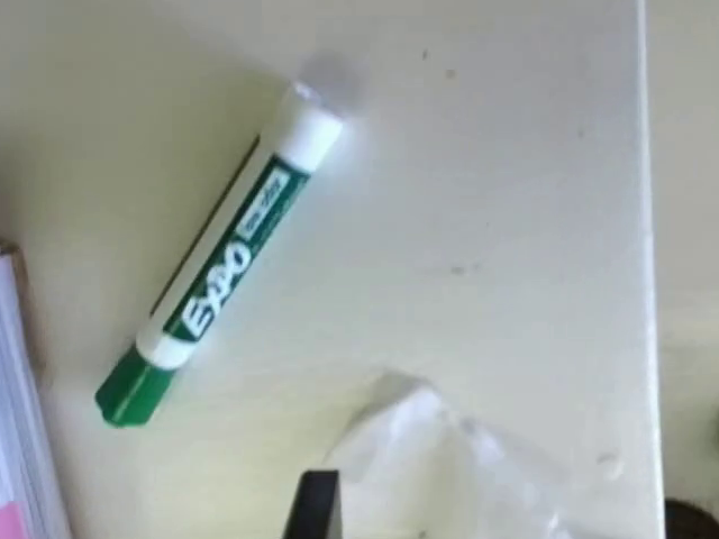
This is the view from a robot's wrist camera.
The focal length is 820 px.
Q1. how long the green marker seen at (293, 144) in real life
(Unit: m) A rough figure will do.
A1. 0.12m

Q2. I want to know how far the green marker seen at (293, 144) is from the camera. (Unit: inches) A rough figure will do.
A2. 9in

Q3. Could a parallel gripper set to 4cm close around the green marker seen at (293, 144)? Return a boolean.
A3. True

